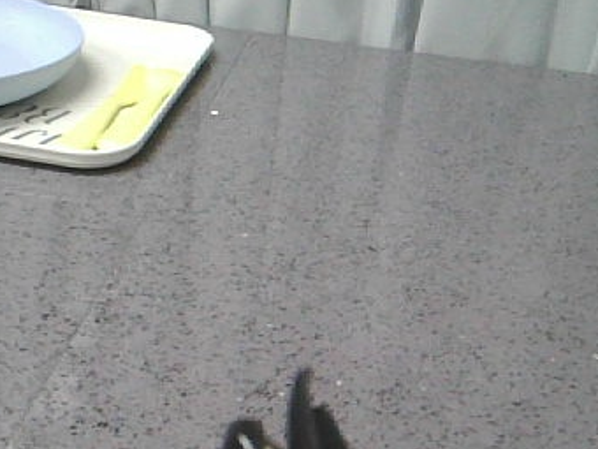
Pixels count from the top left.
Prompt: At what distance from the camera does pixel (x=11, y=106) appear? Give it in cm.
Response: roughly 56.3 cm

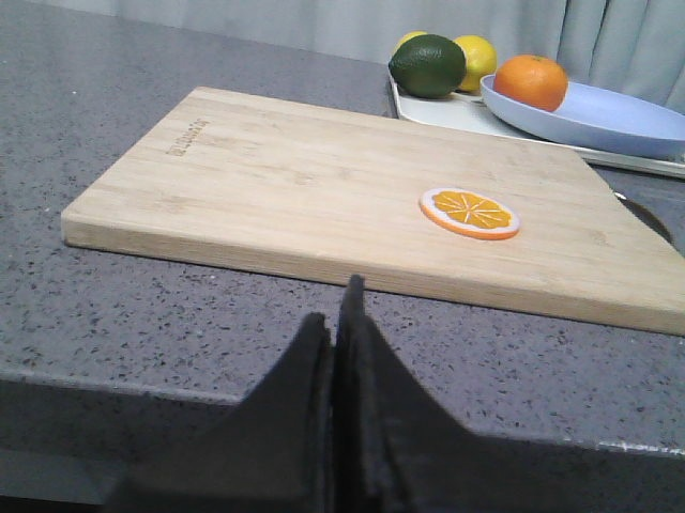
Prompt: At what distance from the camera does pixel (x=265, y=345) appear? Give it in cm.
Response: roughly 21.0 cm

